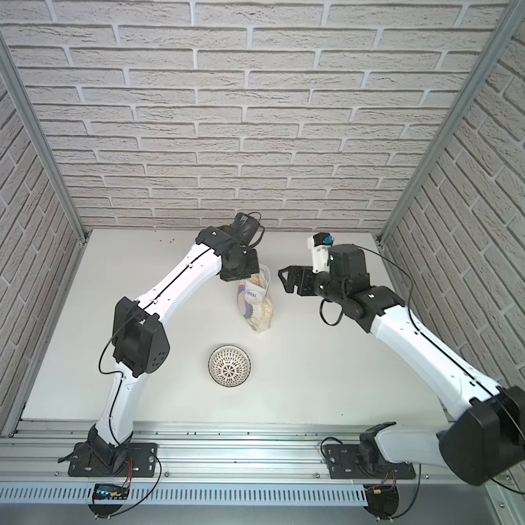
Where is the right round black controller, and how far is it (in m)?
(383, 499), 0.702 m
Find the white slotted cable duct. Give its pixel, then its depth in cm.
(79, 494), 71.0 cm
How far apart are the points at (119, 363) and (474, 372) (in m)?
0.562
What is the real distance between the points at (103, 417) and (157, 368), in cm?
17.2
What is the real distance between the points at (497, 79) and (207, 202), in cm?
83.9
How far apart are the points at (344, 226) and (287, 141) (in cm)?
45.0
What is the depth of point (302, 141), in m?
0.967
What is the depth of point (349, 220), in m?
1.208
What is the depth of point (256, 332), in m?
0.963
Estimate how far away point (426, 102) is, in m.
0.877
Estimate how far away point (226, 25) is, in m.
0.736
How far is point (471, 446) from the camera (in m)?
0.415
